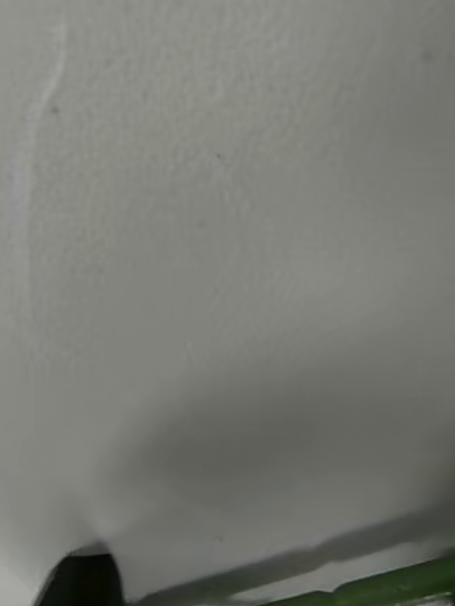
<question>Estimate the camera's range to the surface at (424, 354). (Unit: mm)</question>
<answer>68 millimeters.</answer>
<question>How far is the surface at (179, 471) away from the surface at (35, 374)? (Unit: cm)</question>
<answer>2.4 centimeters.</answer>
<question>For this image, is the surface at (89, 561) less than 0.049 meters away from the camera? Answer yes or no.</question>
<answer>No.</answer>
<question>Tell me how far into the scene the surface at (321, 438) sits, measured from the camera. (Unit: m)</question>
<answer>0.079 meters.</answer>
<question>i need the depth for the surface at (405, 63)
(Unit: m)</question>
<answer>0.049 meters.</answer>
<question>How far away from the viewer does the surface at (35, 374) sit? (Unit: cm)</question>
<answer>7.6 centimeters.</answer>
